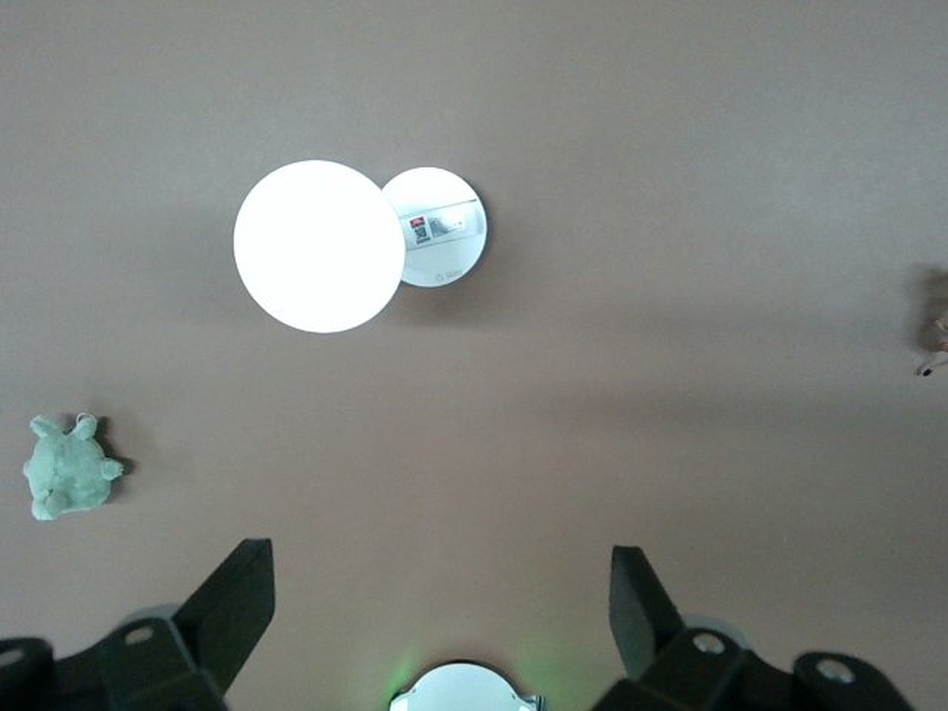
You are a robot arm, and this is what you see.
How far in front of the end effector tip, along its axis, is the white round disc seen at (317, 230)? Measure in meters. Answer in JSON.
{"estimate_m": 0.241}
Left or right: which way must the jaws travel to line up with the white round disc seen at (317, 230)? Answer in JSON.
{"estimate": "left"}
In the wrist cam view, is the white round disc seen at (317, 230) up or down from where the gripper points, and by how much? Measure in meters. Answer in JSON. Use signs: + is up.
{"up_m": 0.132}
